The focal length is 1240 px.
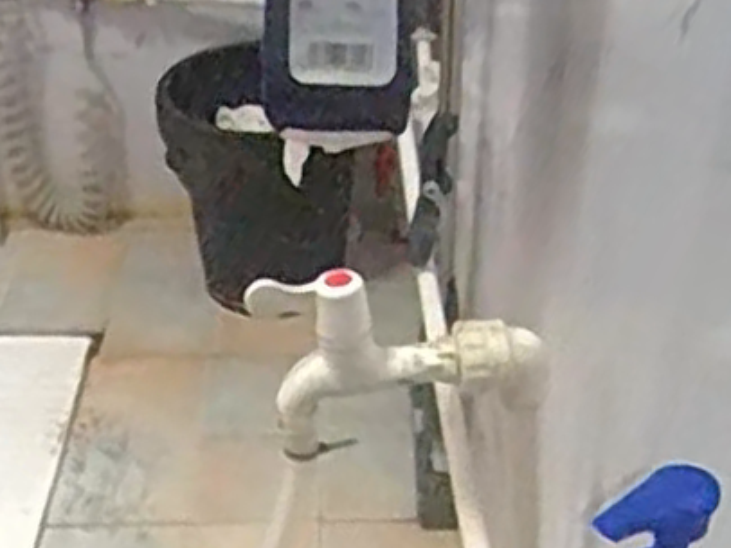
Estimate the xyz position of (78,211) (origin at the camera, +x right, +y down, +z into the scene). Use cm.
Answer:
(-40.3, -8.8, 176.5)

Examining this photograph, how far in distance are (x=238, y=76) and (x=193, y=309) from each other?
0.325 meters

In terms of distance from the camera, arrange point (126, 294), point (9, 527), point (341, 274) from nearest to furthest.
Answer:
point (341, 274) < point (9, 527) < point (126, 294)

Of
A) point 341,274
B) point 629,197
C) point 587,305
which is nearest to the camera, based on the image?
point 341,274

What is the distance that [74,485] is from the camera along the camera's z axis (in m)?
1.414

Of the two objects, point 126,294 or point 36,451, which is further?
point 126,294

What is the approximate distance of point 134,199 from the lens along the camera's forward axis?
1.724m

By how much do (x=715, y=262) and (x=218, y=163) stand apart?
871 millimetres

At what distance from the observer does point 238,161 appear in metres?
1.627

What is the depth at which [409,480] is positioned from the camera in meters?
1.435

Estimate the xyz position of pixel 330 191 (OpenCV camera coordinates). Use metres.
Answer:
(-0.044, -0.104, 1.570)

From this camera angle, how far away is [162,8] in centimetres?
159.9

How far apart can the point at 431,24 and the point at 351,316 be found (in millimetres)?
845

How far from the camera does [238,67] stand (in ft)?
5.197

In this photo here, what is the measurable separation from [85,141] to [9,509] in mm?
553

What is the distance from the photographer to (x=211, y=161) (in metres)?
1.646

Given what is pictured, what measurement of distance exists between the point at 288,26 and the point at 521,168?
0.384 metres

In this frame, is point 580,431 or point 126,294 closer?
point 580,431

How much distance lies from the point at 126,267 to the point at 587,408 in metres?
1.114

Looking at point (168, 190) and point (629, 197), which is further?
point (168, 190)

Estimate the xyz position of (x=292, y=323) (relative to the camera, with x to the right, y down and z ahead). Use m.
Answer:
(-0.092, 0.063, 1.581)

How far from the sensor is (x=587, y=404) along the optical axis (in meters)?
0.733

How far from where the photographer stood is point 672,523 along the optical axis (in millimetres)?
317
